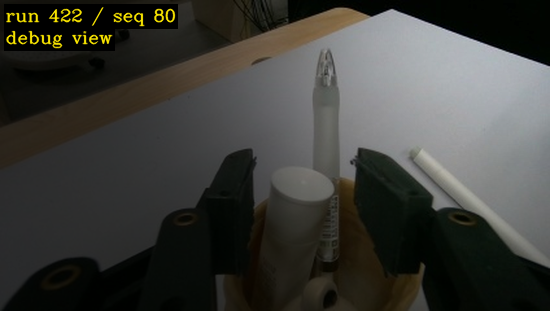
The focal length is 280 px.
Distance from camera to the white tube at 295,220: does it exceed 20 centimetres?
Nope
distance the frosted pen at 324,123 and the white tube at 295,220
4.2 centimetres
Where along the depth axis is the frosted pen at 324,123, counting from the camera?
11.9 centimetres
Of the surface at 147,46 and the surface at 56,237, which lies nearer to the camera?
The surface at 56,237
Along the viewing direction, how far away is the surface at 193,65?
38.4 centimetres
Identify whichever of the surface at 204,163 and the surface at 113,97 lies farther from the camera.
The surface at 113,97
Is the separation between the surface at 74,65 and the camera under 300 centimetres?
Yep
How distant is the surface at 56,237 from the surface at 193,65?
26.6 centimetres
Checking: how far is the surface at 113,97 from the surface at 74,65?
152.7 centimetres
